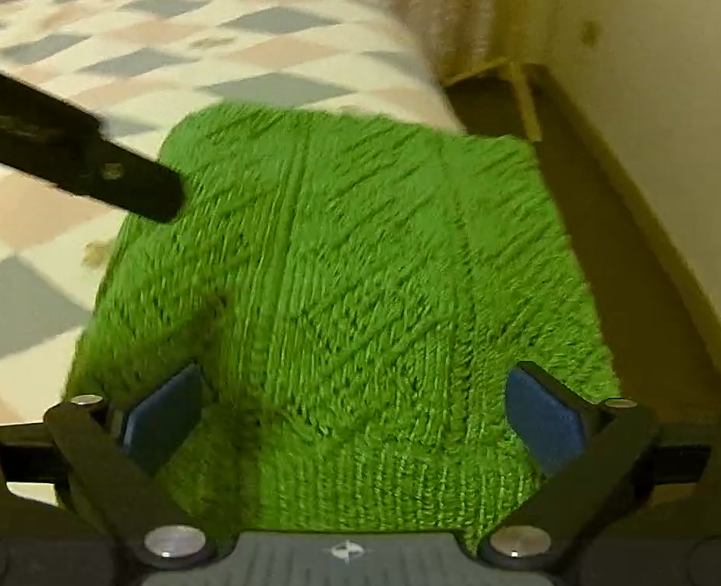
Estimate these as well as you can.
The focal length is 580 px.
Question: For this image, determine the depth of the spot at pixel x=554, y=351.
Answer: It's 212 mm away.

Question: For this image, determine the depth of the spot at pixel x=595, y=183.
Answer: It's 1792 mm away.

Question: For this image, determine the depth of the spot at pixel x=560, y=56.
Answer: It's 2016 mm away.

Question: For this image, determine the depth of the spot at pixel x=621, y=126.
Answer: It's 1682 mm away.

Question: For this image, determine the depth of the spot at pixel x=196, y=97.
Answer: It's 753 mm away.

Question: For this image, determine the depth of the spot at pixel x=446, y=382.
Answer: It's 194 mm away.

